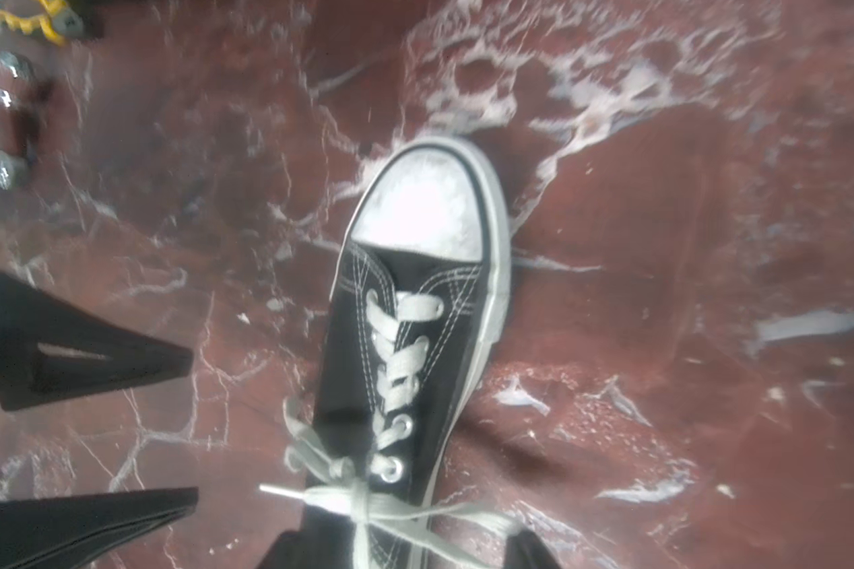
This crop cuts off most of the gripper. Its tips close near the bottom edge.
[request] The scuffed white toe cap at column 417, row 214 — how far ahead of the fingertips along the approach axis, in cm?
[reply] 13.5
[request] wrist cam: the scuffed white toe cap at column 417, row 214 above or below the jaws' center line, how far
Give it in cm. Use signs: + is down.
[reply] -2.7
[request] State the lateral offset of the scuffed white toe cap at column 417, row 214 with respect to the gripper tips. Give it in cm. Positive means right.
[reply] +0.4
